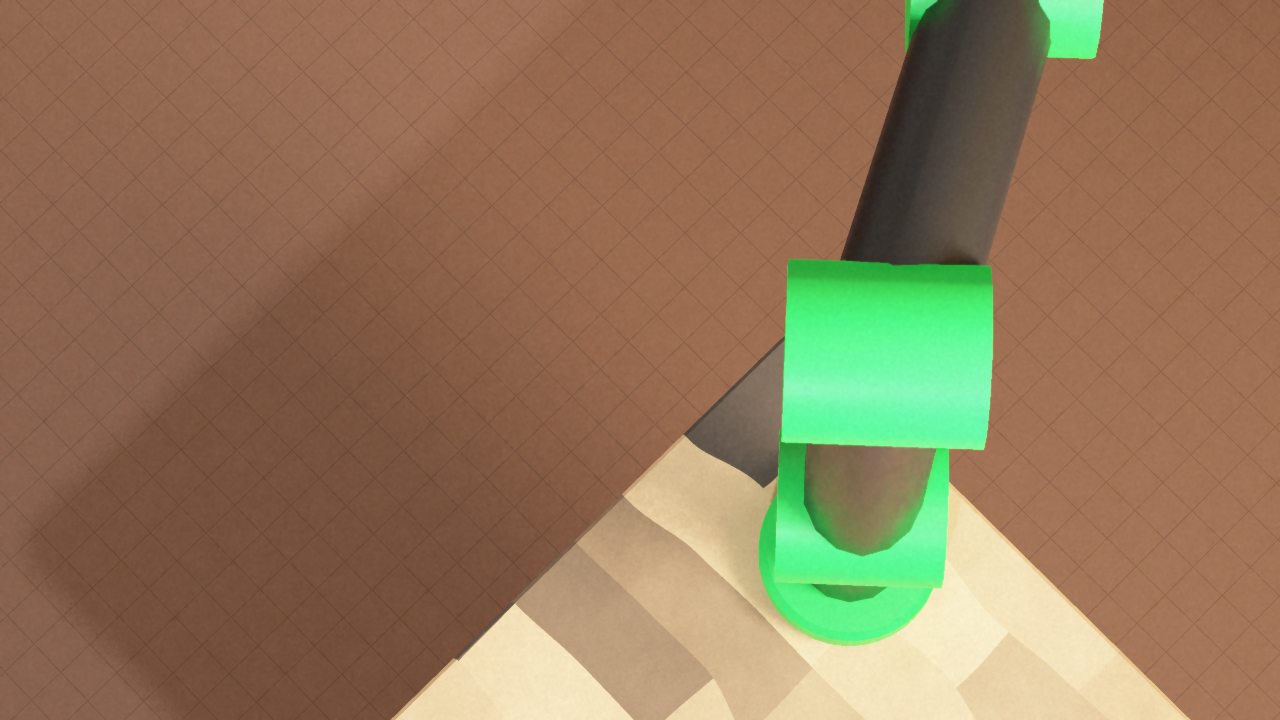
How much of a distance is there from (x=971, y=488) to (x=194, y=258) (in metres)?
0.590

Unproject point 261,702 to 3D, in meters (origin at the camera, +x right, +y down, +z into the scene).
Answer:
(-0.270, 0.245, 2.331)

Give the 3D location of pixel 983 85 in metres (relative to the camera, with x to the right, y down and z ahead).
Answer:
(0.131, -0.105, 1.248)

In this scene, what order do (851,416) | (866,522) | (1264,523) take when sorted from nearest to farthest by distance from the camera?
(851,416)
(866,522)
(1264,523)

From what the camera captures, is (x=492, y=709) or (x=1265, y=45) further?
(x=1265, y=45)

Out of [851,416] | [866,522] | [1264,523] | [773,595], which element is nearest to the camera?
[851,416]

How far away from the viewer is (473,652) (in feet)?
5.390

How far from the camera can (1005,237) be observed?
7.788 feet

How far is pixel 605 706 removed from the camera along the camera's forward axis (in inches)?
64.40

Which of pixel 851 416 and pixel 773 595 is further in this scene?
pixel 773 595

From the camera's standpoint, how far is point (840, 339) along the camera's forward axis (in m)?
1.183

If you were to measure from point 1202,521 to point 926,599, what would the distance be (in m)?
0.769

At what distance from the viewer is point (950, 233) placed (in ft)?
3.990

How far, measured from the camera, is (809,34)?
7.894ft

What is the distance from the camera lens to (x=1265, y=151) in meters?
2.379

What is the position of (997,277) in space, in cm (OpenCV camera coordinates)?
(25.9, -6.0, 236.9)

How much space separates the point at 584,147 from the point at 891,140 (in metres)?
1.161

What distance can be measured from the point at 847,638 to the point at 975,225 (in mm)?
425

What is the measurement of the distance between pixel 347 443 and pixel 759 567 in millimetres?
780

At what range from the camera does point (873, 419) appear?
3.913ft

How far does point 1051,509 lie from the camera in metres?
2.337

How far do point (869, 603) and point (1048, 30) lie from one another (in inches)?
16.19
